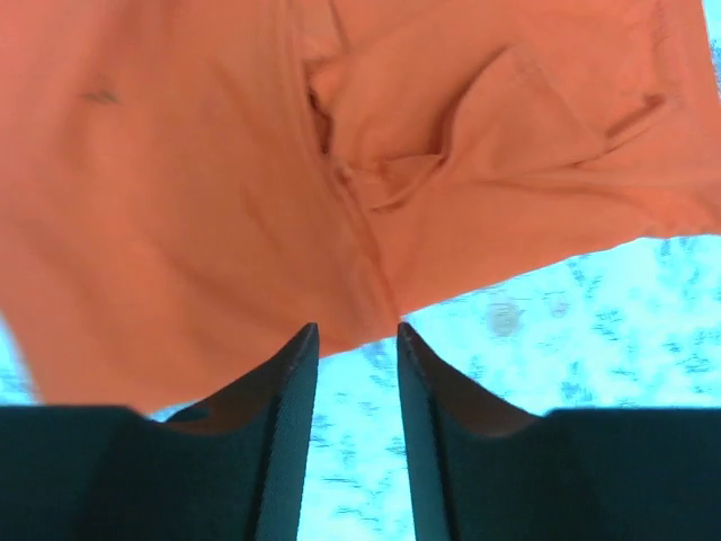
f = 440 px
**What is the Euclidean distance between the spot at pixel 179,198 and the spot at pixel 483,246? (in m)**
0.17

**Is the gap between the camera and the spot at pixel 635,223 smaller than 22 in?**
Yes.

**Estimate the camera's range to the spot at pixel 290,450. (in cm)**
9

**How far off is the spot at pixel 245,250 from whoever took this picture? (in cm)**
23

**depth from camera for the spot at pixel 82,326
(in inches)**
9

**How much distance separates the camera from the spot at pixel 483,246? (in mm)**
254

